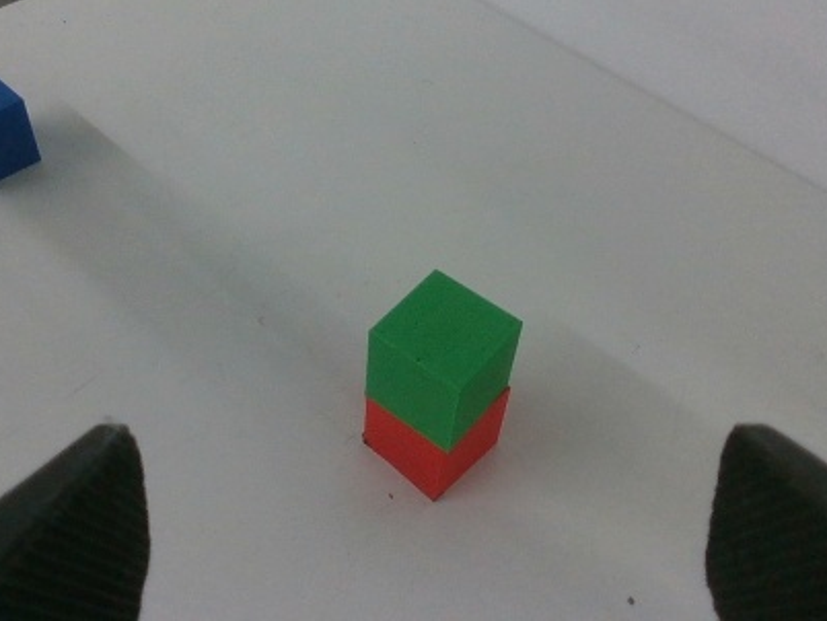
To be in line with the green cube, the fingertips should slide 2.0 centimetres to the right.
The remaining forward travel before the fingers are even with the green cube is 27.1 centimetres.
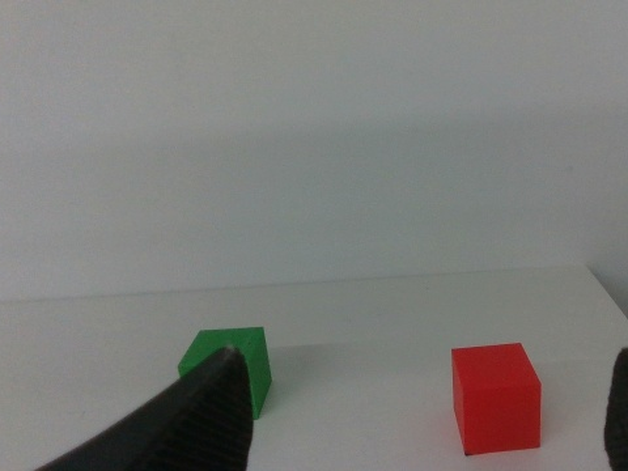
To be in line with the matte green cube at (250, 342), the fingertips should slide 11.7 centimetres to the left.
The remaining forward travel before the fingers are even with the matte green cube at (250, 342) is 28.2 centimetres.
